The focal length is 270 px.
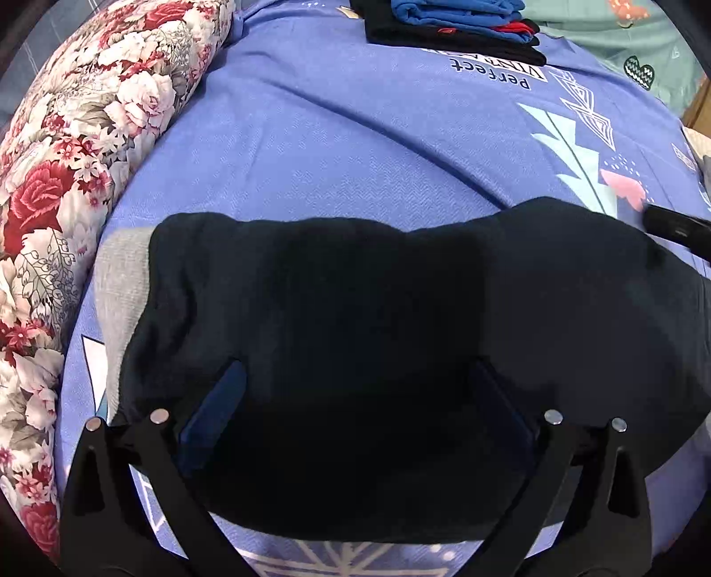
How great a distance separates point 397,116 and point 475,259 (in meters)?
0.143

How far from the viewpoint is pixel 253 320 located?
9.8 centimetres

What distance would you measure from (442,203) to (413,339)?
0.096 metres

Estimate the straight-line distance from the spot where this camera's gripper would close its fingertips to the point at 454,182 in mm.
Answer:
126

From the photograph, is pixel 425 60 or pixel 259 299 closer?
pixel 259 299

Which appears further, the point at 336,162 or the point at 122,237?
the point at 336,162

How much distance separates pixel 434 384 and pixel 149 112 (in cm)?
31.8

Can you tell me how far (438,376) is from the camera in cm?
9.8

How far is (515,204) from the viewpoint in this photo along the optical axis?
152 mm

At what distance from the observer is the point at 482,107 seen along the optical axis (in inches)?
7.54

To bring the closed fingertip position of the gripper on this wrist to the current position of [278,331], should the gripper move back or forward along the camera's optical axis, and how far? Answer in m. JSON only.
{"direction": "back", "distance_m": 0.032}

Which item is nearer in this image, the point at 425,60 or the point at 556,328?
the point at 556,328

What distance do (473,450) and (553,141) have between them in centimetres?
26.0

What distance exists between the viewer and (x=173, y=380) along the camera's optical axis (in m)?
0.088

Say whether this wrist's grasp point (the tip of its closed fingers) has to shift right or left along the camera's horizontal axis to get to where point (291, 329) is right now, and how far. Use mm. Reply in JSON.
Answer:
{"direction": "left", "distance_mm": 23}

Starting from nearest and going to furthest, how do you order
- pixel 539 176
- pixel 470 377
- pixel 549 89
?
pixel 470 377
pixel 539 176
pixel 549 89

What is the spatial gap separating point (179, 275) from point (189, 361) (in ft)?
0.117

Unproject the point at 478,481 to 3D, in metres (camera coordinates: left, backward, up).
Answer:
(-0.048, -0.078, -0.078)

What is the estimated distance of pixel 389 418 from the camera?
3.64 inches

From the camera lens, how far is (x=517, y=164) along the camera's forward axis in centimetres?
16.8

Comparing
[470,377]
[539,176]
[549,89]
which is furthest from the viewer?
[549,89]

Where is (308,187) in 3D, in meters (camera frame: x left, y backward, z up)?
(0.030, -0.168, 0.061)

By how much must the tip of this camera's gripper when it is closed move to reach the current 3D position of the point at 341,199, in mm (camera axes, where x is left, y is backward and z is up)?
(8, -33, 86)

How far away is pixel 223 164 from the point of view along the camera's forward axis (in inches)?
7.22

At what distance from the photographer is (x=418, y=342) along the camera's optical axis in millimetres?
102

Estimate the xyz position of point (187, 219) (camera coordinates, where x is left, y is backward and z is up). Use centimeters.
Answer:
(7.5, -10.4, 2.8)

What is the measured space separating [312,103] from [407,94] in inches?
3.33
